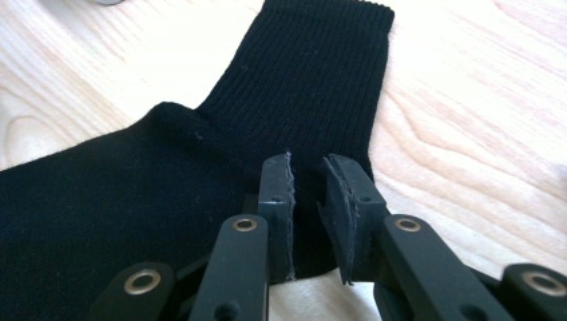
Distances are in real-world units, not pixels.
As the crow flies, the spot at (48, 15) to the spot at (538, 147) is 268mm.
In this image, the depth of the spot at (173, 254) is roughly 83mm.
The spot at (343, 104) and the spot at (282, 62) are 46mm apart.
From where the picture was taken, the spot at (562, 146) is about 121mm away.
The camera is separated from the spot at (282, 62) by 145mm.
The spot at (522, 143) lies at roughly 123mm from the camera.
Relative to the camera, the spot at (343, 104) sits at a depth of 117mm.
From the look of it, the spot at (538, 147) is 121mm from the camera.
